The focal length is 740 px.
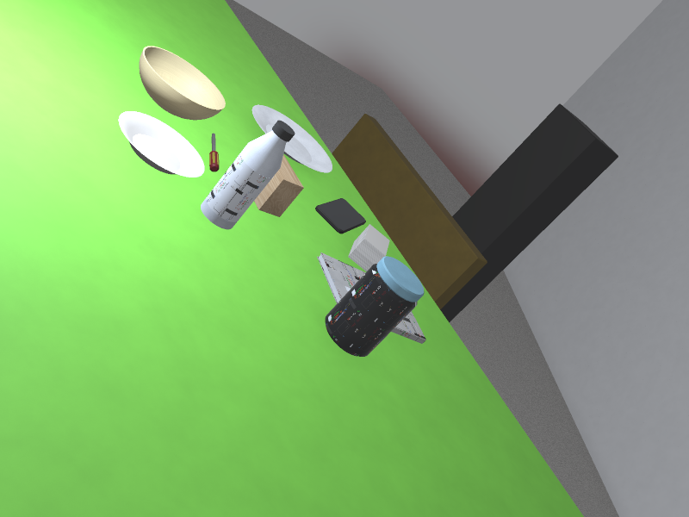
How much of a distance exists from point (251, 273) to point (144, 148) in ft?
0.819

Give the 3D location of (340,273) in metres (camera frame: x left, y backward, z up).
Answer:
(0.006, -1.193, -0.024)

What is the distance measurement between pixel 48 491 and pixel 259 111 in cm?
106.8

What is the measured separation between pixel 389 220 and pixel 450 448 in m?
1.961

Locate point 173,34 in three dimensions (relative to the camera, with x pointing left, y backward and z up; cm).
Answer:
(36.1, -155.8, 47.2)

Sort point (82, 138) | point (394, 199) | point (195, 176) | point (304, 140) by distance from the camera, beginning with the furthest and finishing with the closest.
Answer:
point (394, 199), point (304, 140), point (195, 176), point (82, 138)

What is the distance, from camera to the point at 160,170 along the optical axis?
1059mm

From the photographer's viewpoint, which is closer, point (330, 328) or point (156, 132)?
point (330, 328)

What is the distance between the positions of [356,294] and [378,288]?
39 millimetres

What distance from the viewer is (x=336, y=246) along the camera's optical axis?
1.296 metres

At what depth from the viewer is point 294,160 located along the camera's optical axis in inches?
58.13

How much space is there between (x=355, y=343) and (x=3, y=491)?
553 millimetres

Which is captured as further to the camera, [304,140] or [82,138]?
[304,140]

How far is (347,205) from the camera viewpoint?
4.809 feet

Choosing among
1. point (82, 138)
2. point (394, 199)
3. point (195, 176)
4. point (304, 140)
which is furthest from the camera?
point (394, 199)

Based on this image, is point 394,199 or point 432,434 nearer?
point 432,434

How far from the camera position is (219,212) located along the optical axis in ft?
3.432

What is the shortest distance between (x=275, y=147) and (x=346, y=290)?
26.9 cm

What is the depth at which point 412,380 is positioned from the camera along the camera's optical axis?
1106mm

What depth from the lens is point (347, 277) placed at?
1.201m

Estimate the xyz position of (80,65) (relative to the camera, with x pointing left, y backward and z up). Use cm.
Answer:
(41.1, -114.7, 30.0)

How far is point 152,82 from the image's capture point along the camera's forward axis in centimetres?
118.3

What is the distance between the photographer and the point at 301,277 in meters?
1.112
